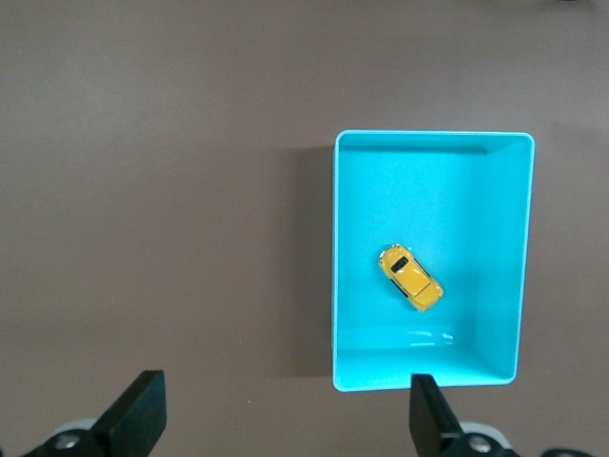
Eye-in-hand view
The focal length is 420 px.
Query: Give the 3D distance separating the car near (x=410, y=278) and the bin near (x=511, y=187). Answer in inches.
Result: 7.0
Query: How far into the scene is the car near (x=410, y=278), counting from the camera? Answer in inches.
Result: 22.6
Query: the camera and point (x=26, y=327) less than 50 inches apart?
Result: yes
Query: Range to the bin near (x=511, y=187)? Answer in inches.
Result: 21.0
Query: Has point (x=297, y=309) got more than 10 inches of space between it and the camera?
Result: yes
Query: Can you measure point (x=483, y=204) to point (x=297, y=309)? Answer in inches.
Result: 12.2
